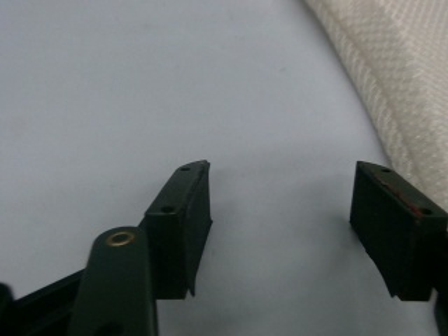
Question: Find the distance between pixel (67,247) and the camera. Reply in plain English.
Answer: Pixel (67,247) sits 11.7cm from the camera.

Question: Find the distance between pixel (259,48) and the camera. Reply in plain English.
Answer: Pixel (259,48) sits 16.3cm from the camera.

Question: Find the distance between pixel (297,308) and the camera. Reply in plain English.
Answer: Pixel (297,308) sits 9.7cm from the camera.

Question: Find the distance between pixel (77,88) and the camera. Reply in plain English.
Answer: Pixel (77,88) sits 15.8cm from the camera.

